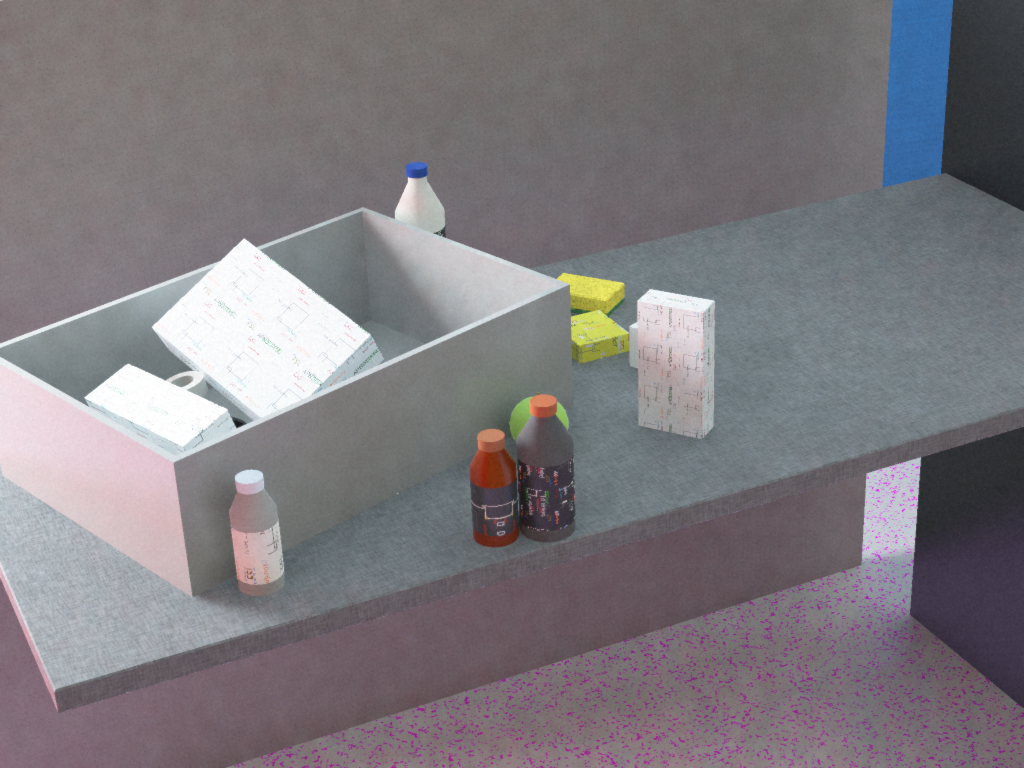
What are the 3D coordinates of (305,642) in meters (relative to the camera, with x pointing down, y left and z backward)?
(0.437, 0.349, -3.122)

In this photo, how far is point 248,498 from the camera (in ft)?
6.481

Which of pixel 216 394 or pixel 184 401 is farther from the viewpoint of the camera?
pixel 216 394

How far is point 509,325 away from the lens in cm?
225.3

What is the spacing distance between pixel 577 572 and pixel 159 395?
1331 mm

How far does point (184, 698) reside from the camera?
120.51 inches

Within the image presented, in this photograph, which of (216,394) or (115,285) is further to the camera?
(115,285)

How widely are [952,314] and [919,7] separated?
2816mm

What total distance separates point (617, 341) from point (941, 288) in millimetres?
506

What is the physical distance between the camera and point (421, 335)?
2.558 m

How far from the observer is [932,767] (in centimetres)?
308.2

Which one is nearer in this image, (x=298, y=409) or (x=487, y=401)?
(x=298, y=409)

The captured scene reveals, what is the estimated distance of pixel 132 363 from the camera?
7.736ft

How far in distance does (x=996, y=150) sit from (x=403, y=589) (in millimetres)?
1399

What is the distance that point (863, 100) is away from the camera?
3.175m

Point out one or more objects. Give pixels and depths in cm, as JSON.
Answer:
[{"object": "box", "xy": [597, 337], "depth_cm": 249.7}]

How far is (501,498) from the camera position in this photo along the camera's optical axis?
2061 mm

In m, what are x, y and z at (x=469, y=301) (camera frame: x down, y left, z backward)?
(-0.109, 0.056, -2.453)
